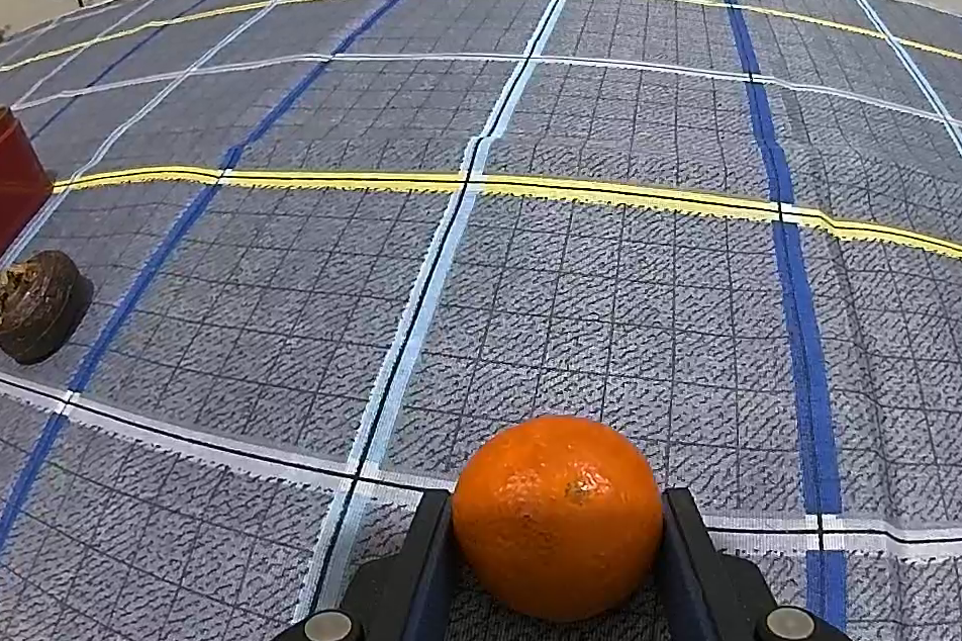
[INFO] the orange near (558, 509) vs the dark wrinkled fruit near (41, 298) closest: orange
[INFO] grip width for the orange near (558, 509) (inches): 1.4
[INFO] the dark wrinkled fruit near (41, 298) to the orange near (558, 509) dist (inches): 6.9
